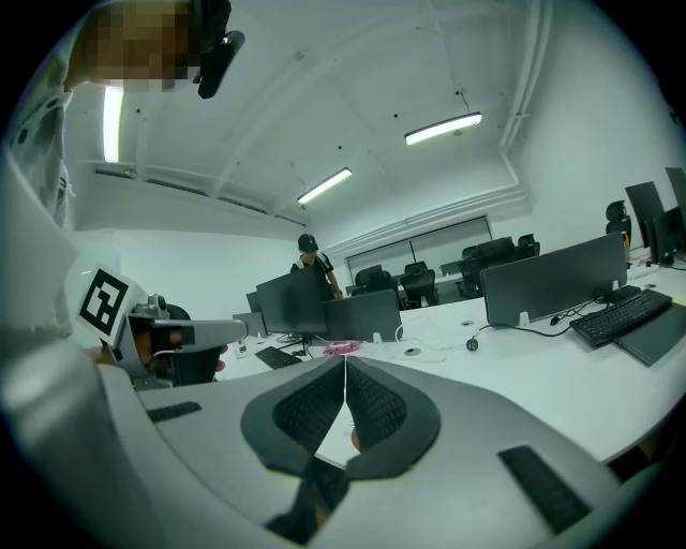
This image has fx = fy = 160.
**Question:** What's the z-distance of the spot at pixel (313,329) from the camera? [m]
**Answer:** 0.83

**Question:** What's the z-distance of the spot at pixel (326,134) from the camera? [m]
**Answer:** 2.10

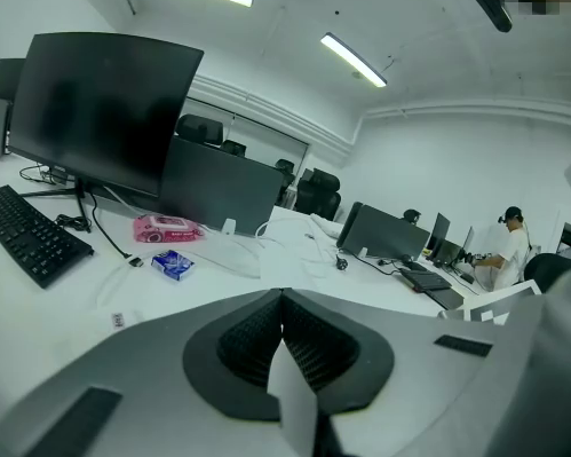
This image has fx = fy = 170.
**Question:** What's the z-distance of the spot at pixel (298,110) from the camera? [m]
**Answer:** 2.81

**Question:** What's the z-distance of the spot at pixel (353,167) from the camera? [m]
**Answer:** 3.51

